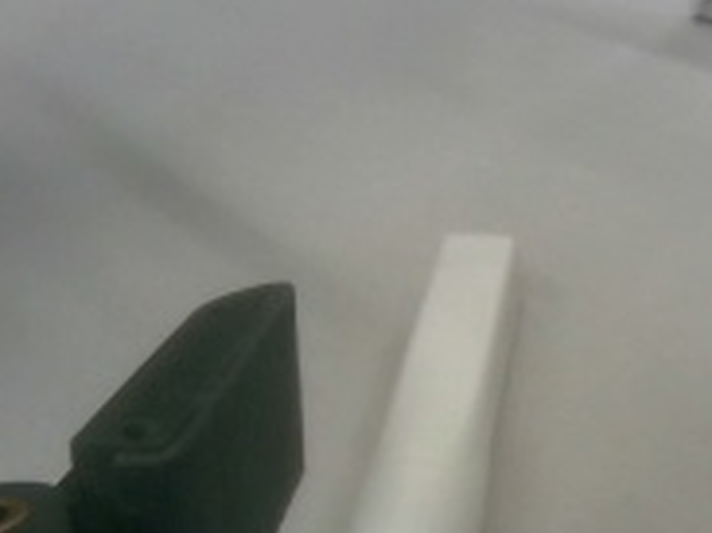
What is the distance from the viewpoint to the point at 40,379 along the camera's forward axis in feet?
0.74

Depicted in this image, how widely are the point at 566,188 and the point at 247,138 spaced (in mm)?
110

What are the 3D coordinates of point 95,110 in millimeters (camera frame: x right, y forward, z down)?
(-91, 320, -55)

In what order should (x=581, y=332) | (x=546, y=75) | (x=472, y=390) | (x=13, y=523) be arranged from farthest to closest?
(x=546, y=75), (x=581, y=332), (x=472, y=390), (x=13, y=523)

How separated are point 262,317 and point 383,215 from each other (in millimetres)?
160

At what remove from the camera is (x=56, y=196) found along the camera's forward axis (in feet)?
0.94

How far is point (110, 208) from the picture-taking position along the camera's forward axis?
0.28 metres

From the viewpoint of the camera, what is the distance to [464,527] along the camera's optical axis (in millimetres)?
151

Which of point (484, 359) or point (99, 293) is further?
point (99, 293)

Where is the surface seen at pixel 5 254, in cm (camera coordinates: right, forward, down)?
(-10.1, 26.7, -0.3)

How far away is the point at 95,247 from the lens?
26.3cm

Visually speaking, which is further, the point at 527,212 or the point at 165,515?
the point at 527,212

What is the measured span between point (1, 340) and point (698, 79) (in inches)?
8.90

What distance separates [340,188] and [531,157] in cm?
5.9

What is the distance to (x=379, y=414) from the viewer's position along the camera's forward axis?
0.648 ft

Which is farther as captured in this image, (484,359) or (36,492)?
(484,359)

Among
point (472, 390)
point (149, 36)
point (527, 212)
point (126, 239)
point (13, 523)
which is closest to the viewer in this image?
point (13, 523)

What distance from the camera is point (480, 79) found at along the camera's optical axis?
0.967 ft

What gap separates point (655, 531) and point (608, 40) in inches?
7.71

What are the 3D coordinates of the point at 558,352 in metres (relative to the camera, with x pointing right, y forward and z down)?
(0.049, 0.200, 0.021)

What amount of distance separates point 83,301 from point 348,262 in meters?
0.07

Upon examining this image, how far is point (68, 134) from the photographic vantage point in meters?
0.31

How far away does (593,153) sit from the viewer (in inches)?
9.98
